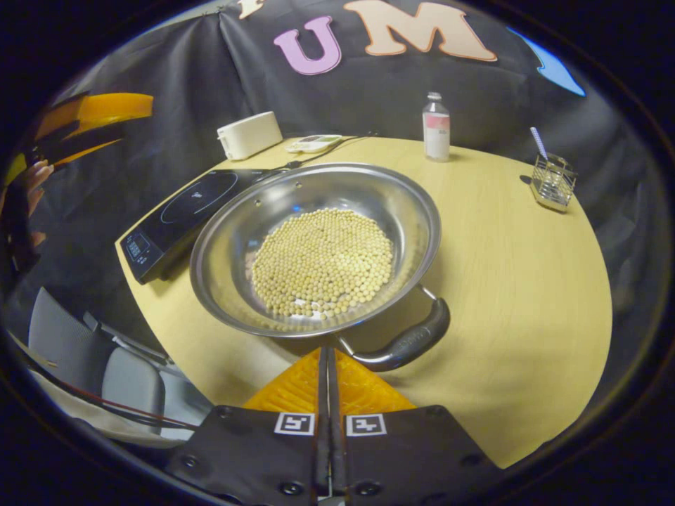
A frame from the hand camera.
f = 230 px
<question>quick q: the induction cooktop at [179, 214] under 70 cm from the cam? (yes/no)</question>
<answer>yes</answer>
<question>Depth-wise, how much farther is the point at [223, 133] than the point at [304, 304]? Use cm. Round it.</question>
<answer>32 cm</answer>
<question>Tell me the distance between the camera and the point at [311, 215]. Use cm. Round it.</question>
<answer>32 cm</answer>
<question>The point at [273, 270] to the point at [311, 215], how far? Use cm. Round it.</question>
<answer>11 cm</answer>
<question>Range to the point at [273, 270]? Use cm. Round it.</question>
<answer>27 cm</answer>
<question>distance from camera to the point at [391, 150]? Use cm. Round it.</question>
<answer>53 cm</answer>
